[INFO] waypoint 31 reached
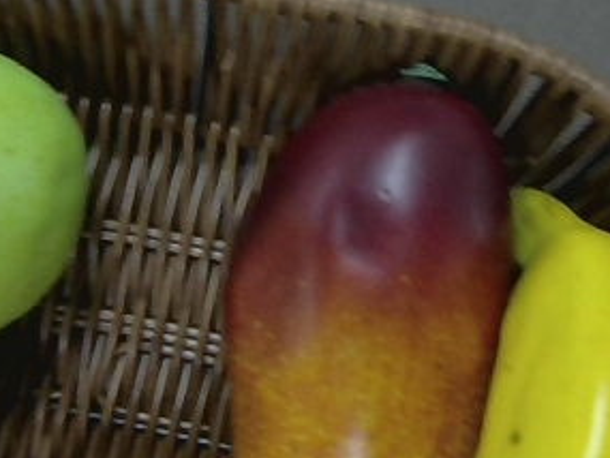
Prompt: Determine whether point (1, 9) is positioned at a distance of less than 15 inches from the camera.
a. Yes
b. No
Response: a

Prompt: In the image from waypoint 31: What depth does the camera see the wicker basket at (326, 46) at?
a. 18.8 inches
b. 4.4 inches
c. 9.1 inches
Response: c

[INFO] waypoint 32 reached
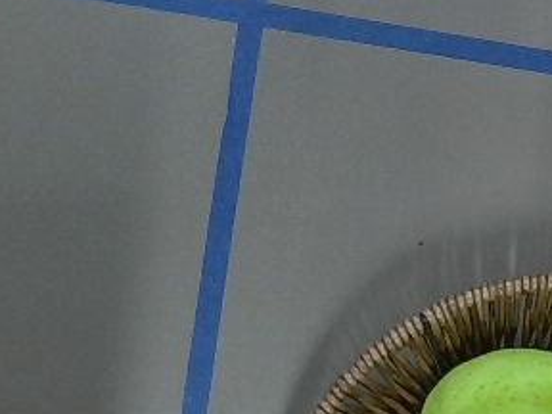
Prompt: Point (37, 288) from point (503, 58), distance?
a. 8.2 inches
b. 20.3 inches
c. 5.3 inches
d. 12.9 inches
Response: a

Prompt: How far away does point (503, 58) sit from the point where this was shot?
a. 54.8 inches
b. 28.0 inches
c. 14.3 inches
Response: c

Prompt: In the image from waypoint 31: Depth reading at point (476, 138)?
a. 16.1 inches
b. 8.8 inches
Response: b

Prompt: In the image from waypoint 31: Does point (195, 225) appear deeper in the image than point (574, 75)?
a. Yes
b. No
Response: a

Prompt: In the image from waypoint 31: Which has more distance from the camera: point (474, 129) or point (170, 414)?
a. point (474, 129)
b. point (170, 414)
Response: b

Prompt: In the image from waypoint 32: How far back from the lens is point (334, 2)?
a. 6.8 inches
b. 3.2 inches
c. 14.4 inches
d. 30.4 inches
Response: c

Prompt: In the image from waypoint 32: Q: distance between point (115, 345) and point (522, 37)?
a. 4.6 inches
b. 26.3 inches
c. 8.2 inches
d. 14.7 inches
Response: c

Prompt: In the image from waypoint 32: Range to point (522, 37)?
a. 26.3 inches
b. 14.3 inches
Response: b

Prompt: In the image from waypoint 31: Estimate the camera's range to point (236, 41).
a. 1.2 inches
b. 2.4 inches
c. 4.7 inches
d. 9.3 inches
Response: d

